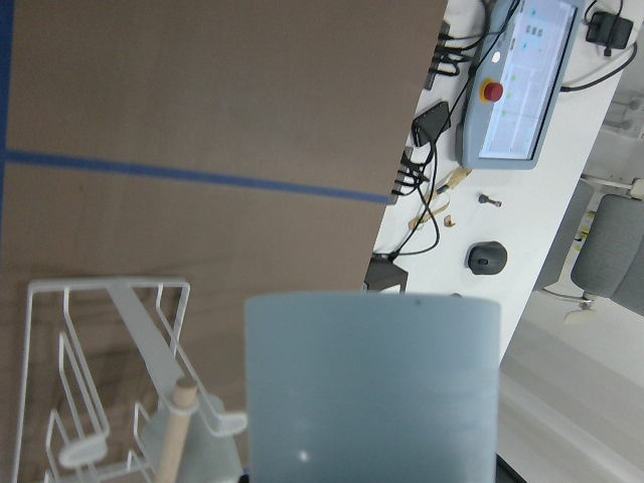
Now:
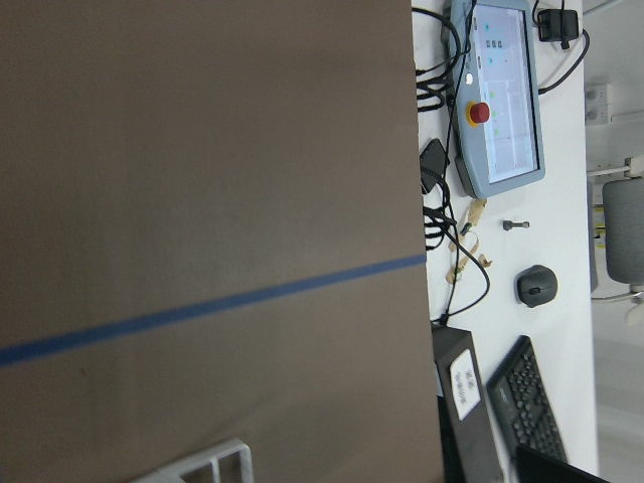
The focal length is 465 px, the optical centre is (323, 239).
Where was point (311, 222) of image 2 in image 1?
[298, 138]
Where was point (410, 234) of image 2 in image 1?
[380, 176]
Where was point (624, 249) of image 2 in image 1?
[594, 259]
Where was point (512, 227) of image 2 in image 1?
[486, 202]
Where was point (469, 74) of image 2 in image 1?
[498, 53]
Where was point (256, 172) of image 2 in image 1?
[264, 81]
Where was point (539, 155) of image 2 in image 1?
[537, 147]
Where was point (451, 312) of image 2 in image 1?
[400, 252]
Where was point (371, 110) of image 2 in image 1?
[385, 58]
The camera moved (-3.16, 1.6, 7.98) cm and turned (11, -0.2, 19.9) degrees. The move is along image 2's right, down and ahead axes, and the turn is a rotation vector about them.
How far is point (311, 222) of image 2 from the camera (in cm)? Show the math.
Match in image 1: (298, 138)
Lens distortion: small
With the camera's turn undone = (298, 138) rotated by (-11, 0.2, -19.9) degrees = (283, 241)
Disparity in x = 283 - 311 = -28 px
Pixels from centre = 283 - 323 = -40 px
Depth = (focal length * move right - pixels from centre * move ahead) / disparity = (465 * (-3.16) - (-40) * 7.98) / (-28) = (-1469.4 - (-319.2)) / (-28) = -1150.2 / (-28) = 41.1 cm
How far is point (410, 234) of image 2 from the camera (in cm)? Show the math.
Match in image 1: (380, 176)
Lens distortion: small
With the camera's turn undone = (380, 176) rotated by (-11, 0.2, -19.9) degrees = (372, 248)
Disparity in x = 372 - 410 = -38 px
Pixels from centre = 372 - 323 = 49 px
Depth = (focal length * move right - pixels from centre * move ahead) / disparity = (465 * (-3.16) - 49 * 7.98) / (-38) = (-1469.4 - 391.02) / (-38) = -1860.42 / (-38) = 49.0 cm
